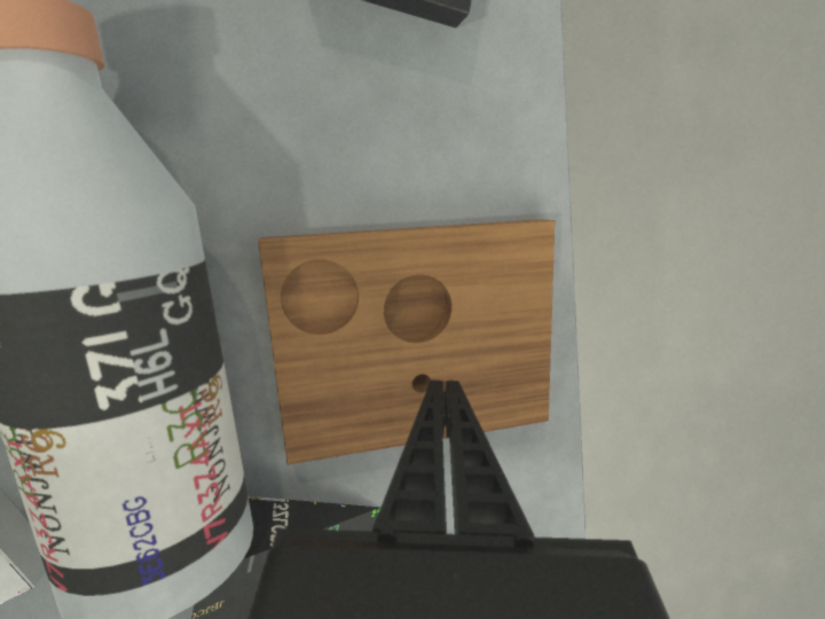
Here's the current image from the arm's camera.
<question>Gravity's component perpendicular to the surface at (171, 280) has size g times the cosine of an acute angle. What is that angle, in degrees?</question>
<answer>54°</answer>
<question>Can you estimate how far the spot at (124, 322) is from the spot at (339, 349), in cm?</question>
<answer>8.5 centimetres</answer>
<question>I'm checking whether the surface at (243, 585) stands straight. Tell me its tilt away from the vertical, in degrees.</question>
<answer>58°</answer>
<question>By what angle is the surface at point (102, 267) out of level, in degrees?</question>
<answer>24°</answer>
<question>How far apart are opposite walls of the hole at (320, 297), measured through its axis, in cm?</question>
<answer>3.2 centimetres</answer>
